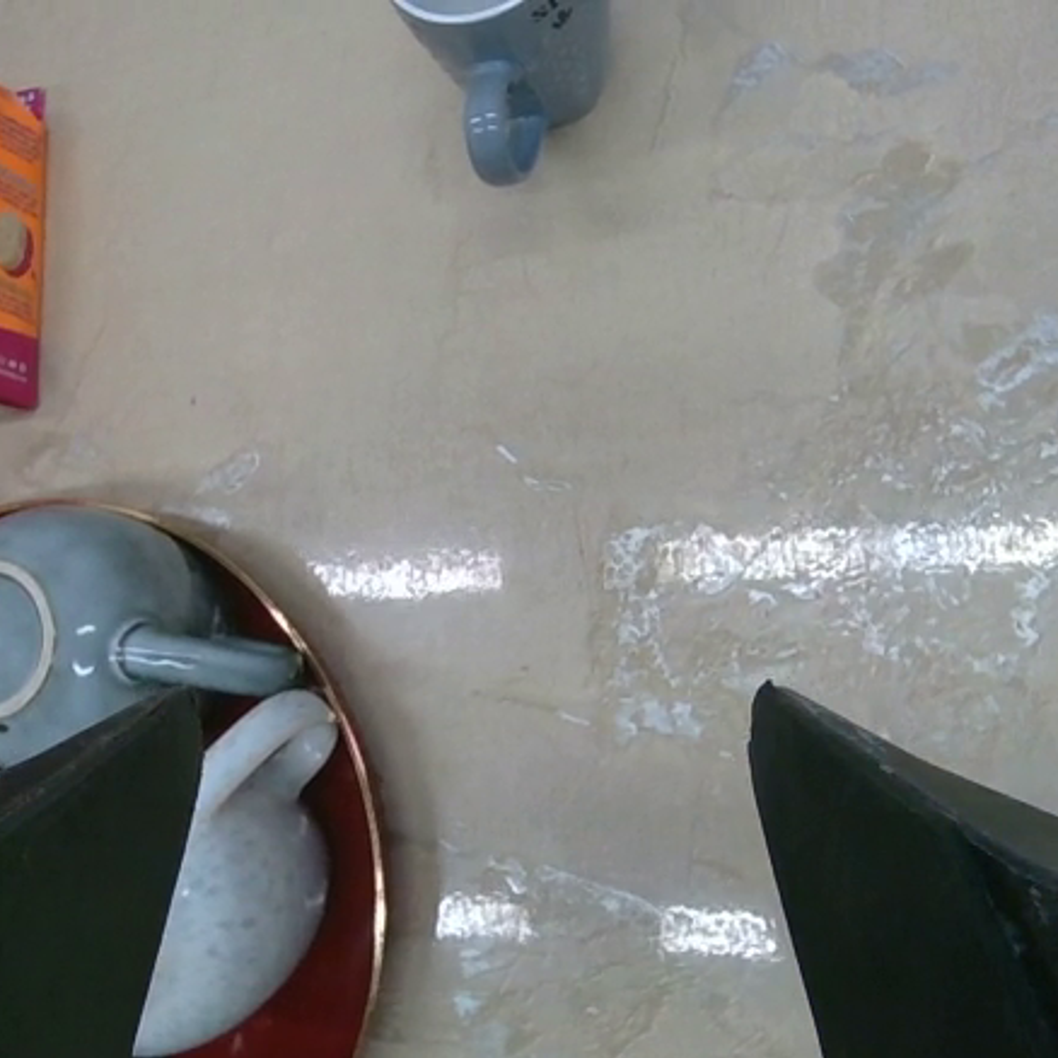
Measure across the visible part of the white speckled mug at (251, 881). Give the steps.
Physical span ≈ 11.1 cm
Opposite edges: (213, 1038), (298, 691)
Apparent span = √((298 − 213)² + (1038 − 691)²) = 357 px
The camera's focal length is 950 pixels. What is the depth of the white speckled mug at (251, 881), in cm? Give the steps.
Distance = focal length × physical span / apparent span = 950 × 11.1 / 357 = 29.5 cm
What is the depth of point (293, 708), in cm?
31.6
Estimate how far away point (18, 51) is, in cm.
43.9
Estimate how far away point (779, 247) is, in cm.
32.5
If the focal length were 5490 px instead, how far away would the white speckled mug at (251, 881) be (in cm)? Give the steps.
Distance = focal length × physical span / apparent span = 5490 × 11.1 / 357 = 170.7 cm
